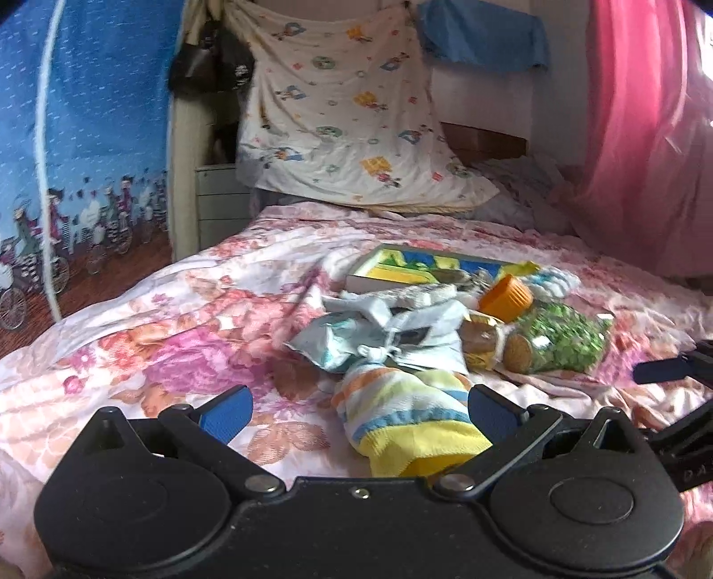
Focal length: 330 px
Operator: Locate a patterned sheet with one point.
Robot: <357, 134>
Operator: Locate a yellow cuff and estimate the distance from the camera (inches).
Robot: <416, 444>, 7.2 inches
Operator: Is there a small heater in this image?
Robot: no
Operator: Give an estimate of the distance between the spot at pixel <640, 241> and the spot at pixel <151, 149>.
Robot: That's roughly 76.5 inches.
Operator: Estimate the camera's range to the spot at pixel <131, 361>.
Robot: It's roughly 10.8 inches from the lens.
